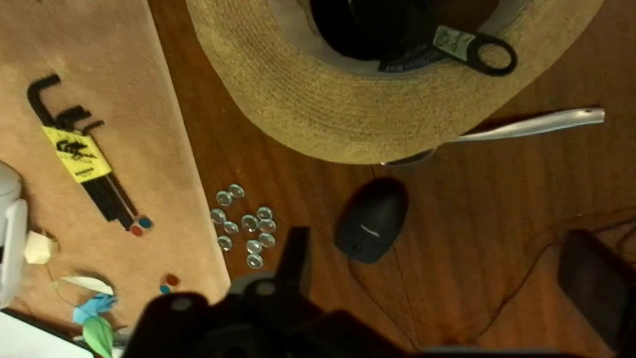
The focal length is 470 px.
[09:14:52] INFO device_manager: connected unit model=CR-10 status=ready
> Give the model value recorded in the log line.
The model recorded is CR-10.
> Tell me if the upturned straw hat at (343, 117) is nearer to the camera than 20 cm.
no
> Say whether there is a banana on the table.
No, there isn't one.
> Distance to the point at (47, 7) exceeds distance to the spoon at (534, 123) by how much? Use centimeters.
8.0 cm
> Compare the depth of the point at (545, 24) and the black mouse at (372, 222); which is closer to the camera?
the point at (545, 24)
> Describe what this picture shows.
A wooden table seen from above holds a straw hat with dark items in it, a computer mouse, a metal utensil, a cluster of clear glass beads and a set of hex keys in a yellow holder.
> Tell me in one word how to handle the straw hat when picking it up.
Gently
